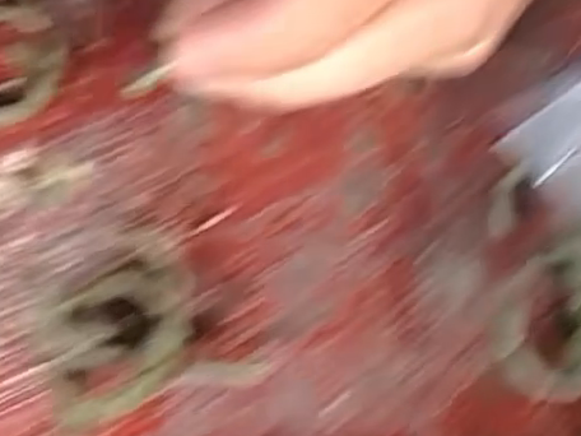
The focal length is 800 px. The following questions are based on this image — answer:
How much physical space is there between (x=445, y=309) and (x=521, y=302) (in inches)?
0.49

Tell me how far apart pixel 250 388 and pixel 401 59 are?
0.059 metres

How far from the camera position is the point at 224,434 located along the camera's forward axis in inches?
5.17

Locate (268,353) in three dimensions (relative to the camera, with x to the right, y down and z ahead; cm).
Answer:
(-0.4, 2.3, 13.4)

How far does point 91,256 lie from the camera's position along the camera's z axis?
0.140 m

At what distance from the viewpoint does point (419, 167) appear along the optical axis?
0.481 ft

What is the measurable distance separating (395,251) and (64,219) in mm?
59

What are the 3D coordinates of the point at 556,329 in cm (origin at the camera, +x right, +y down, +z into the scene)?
(4.3, 1.8, 13.1)

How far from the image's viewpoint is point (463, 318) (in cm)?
13.8

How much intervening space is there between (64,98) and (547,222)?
0.292ft

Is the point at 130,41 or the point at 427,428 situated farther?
the point at 130,41

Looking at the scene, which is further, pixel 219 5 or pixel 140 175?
pixel 140 175

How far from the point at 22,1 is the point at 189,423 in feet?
0.286

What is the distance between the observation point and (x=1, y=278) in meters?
0.139

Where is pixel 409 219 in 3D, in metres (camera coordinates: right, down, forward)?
(0.021, 0.000, 0.143)

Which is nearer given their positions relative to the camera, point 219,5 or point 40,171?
point 219,5

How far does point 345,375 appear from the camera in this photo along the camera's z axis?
0.134 m

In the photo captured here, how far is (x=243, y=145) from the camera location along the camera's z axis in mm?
147

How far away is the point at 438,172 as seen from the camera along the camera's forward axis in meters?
0.146

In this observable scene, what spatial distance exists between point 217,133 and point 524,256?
59mm

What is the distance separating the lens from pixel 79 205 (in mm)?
142
